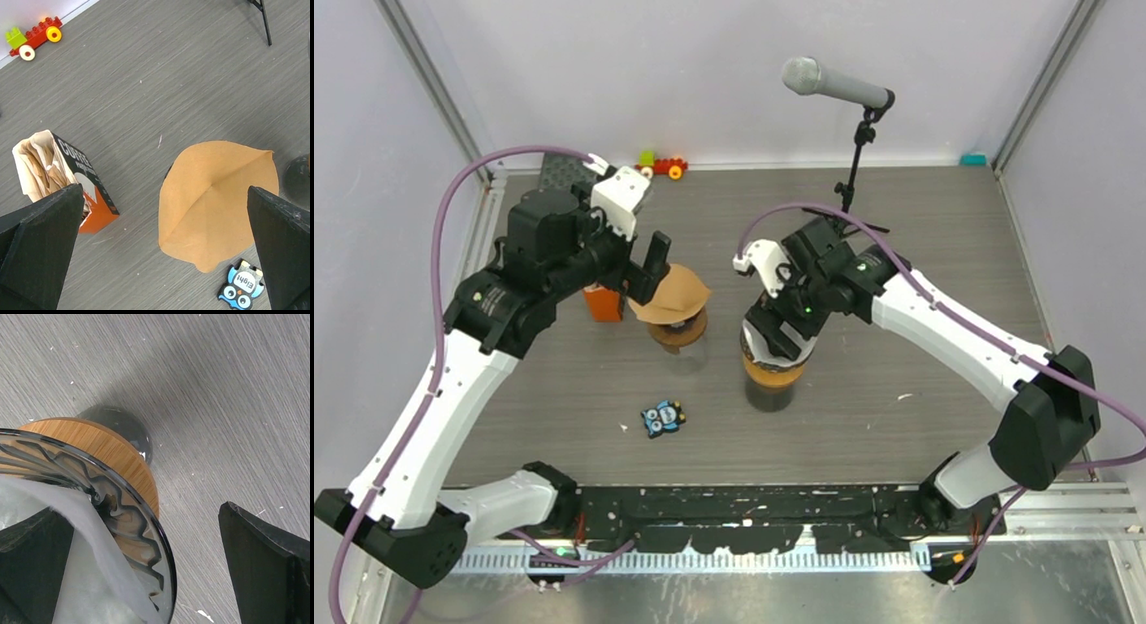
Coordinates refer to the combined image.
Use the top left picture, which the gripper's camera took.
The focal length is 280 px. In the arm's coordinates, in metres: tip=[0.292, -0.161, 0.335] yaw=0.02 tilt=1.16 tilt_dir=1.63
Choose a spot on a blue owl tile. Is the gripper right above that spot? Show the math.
Blue owl tile: at (241, 284)
Spot straight below the gripper: (178, 209)
Gap right in the picture ≈ 0.074 m
Gap up in the picture ≈ -0.091 m
Picture right, in the arm's axes = (cos(yaw), sin(yaw)) = (cos(0.02), sin(0.02)) = (1.000, 0.020)
Picture up, in the arm's axes = (-sin(yaw), cos(yaw)) = (-0.020, 1.000)
Move = gap right * picture right + gap up * picture up = 0.074 * (1.000, 0.020) + (-0.091) * (-0.020, 1.000) = (0.076, -0.090) m
Goal = tip + move = (0.292, -0.161) + (0.076, -0.090) = (0.368, -0.251) m
Length of the move = sqrt(0.076^2 + (-0.090)^2) = 0.118 m
Lined up (within 0.02 m)? 0.118 >= 0.02, so no
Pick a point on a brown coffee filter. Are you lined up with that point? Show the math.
Brown coffee filter: at (215, 200)
Spot straight below the gripper: (178, 209)
Gap right in the picture ≈ 0.034 m
Gap up in the picture ≈ 0.013 m
Picture right, in the arm's axes = (cos(yaw), sin(yaw)) = (cos(0.02), sin(0.02)) = (1.000, 0.020)
Picture up, in the arm's axes = (-sin(yaw), cos(yaw)) = (-0.020, 1.000)
Move = gap right * picture right + gap up * picture up = 0.034 * (1.000, 0.020) + 0.013 * (-0.020, 1.000) = (0.034, 0.014) m
Goal = tip + move = (0.292, -0.161) + (0.034, 0.014) = (0.326, -0.147) m
Length of the move = sqrt(0.034^2 + 0.014^2) = 0.037 m
Lined up (within 0.02 m)? 0.037 >= 0.02, so no
